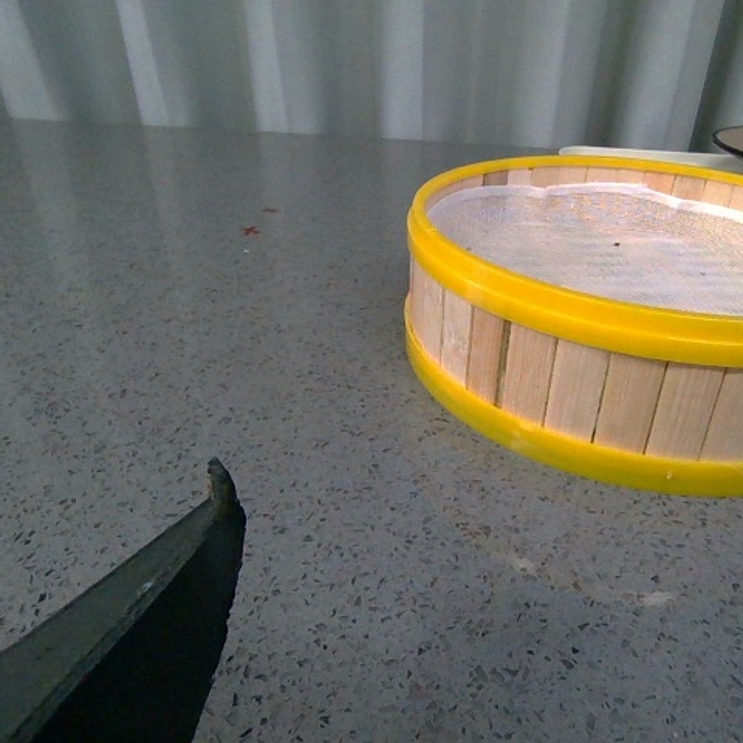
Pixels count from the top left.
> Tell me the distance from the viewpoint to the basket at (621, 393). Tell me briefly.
7.9 inches.
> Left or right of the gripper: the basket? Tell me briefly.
Right, I think.
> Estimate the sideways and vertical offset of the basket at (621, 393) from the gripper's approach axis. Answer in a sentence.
Shift 2.0 inches to the right and 1.4 inches down.
